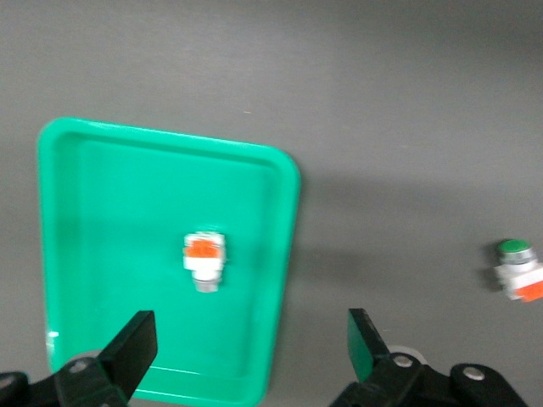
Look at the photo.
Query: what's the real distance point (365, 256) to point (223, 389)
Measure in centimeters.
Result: 24.7 centimeters.
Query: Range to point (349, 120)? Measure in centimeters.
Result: 33.7 centimeters.
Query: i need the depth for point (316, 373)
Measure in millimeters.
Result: 422 millimeters.
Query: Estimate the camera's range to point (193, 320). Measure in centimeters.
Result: 40.6 centimeters.
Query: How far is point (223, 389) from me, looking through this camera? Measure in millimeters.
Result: 416 millimeters.
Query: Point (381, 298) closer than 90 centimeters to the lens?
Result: Yes.
